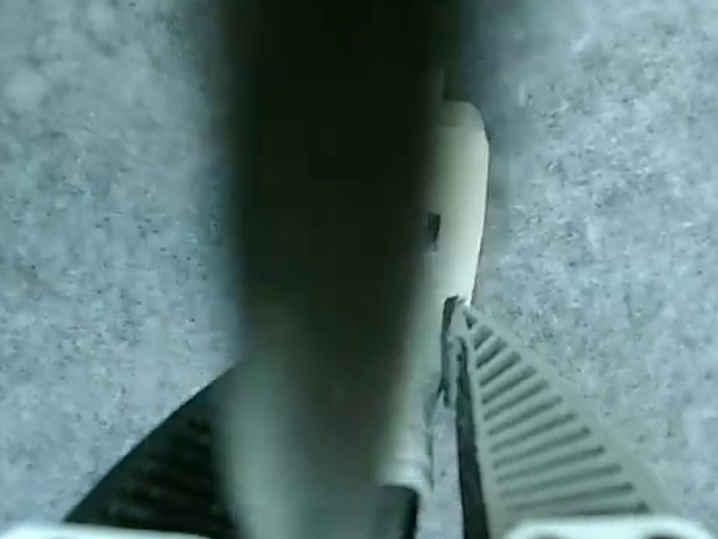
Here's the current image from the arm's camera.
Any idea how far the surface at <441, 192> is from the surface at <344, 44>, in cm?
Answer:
My estimate is 2.6 cm.
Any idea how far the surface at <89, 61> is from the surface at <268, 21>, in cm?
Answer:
My estimate is 2.5 cm.
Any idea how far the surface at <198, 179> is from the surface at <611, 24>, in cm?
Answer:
My estimate is 6.2 cm.
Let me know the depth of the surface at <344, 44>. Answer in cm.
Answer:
The camera is 9.3 cm from the surface at <344, 44>.
